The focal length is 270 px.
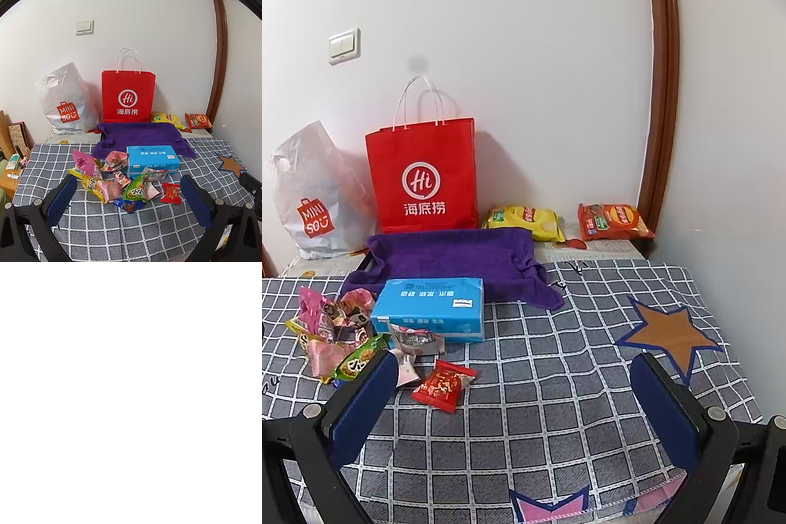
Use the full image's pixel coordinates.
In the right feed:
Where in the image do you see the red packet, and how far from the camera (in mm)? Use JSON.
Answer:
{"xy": [443, 385], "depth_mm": 274}

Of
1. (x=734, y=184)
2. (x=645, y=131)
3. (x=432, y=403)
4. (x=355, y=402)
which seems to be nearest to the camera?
(x=355, y=402)

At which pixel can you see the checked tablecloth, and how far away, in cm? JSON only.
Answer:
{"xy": [553, 425], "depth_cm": 26.1}

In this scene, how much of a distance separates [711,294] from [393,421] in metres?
0.62

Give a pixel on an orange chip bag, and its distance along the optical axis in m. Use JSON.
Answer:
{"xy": [611, 222], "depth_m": 0.662}

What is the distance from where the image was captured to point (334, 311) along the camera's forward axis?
1.147 ft

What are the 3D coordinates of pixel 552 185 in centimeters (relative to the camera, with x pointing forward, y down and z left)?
(68.3, -19.7, -7.2)

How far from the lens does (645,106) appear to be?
0.58 m

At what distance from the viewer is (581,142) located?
63.0 centimetres

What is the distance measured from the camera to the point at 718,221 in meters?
0.47

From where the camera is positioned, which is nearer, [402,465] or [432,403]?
[402,465]

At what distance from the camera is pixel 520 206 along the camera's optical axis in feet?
2.31

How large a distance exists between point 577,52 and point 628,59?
0.14m

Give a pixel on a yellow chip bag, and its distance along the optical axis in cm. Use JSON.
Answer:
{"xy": [523, 219], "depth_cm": 63.4}

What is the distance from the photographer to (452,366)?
316 mm

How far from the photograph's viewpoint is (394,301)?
0.35 metres

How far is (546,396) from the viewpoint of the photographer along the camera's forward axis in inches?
11.42

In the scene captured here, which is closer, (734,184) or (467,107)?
(734,184)

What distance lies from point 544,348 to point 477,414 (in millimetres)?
132

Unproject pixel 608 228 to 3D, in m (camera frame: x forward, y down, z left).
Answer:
(0.650, -0.084, -0.206)

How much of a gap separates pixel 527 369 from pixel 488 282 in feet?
0.50
